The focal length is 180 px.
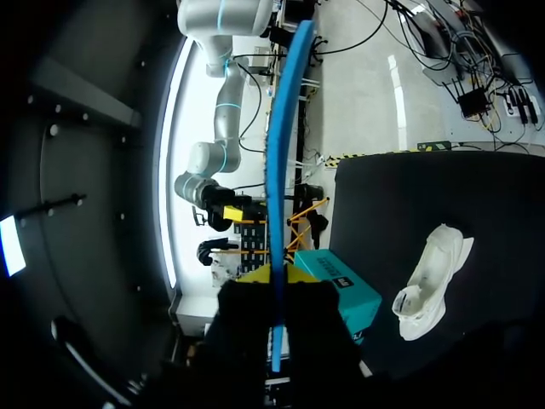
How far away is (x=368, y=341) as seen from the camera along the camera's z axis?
405 millimetres

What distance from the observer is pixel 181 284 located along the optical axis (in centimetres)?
309.7

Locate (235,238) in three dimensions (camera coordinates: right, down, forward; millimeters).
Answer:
(-682, 624, 2910)

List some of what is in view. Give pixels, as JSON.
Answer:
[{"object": "shoe", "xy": [430, 282]}, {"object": "insole", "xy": [285, 153]}]

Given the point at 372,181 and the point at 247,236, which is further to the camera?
the point at 247,236

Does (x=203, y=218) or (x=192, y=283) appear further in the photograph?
(x=192, y=283)

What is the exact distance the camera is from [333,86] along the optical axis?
205.0 centimetres

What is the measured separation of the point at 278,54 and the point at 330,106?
1329 millimetres

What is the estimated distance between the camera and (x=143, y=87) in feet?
7.029

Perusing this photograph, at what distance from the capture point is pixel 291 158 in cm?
329.5

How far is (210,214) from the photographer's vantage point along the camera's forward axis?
42.8cm

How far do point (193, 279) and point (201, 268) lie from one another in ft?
1.118

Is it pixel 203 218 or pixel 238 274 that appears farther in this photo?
pixel 238 274

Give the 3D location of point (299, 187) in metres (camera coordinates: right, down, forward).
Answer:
(0.417, -0.249, 3.221)

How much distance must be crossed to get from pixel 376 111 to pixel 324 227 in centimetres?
166.9

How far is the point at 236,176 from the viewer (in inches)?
122.56

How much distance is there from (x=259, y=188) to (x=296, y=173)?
2.541 feet

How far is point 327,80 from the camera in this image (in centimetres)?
219.1
